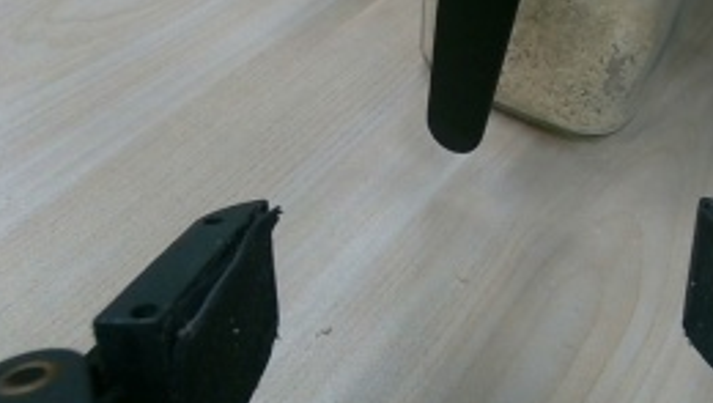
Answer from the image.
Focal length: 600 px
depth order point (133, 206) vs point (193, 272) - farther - point (133, 206)
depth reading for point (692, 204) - 15.8 cm
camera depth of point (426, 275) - 15.1 cm
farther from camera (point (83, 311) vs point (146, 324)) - point (83, 311)
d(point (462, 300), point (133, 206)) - 9.1 cm
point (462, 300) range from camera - 14.6 cm
